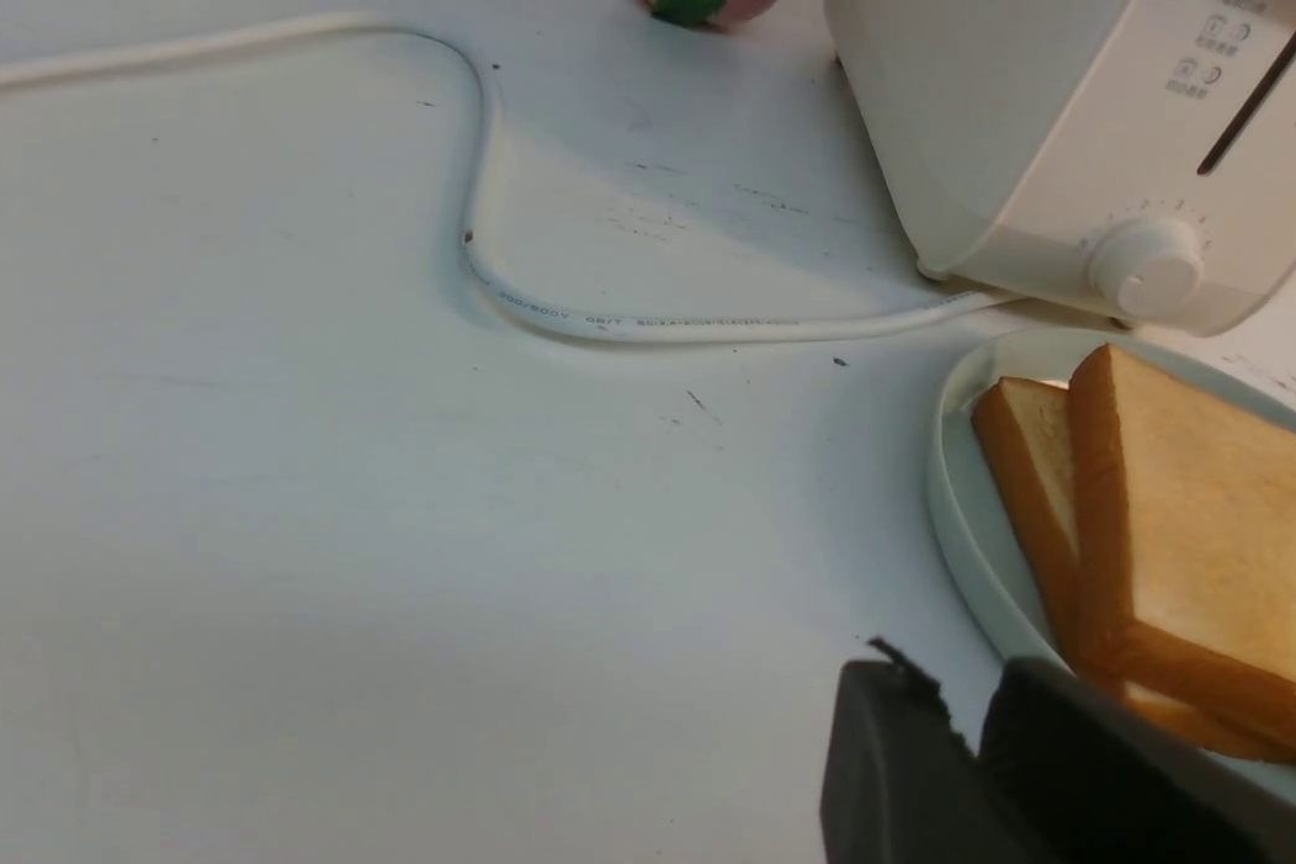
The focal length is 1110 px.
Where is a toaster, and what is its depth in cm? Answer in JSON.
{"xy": [1087, 121], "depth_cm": 33.3}
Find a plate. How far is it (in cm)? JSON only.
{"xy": [1037, 353], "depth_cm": 34.5}
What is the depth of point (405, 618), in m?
0.23
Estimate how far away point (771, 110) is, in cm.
45.9
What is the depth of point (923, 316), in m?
0.37
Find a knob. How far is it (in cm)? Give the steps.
Position in the image: (1147, 266)
Opposite edges: (1146, 218), (1146, 318)
Size in pixels = 318 - 218 = 100 px
True size ≈ 3.2 cm
Depth = focal length × true size / size in pixels = 1110 × 3.2 / 100 = 35.5 cm
